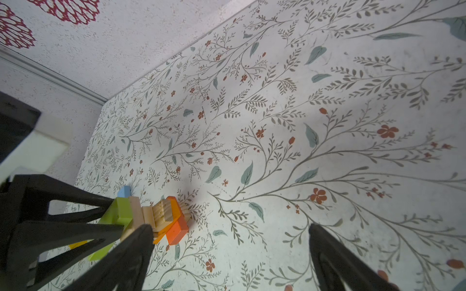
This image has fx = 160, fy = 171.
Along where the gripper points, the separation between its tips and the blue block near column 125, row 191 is 22 cm.
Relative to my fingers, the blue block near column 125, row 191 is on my left.
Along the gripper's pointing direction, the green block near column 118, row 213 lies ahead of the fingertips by 6 cm.
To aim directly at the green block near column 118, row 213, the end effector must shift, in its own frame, down.
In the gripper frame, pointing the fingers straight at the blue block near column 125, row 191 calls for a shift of 24 cm to the left and 17 cm down.
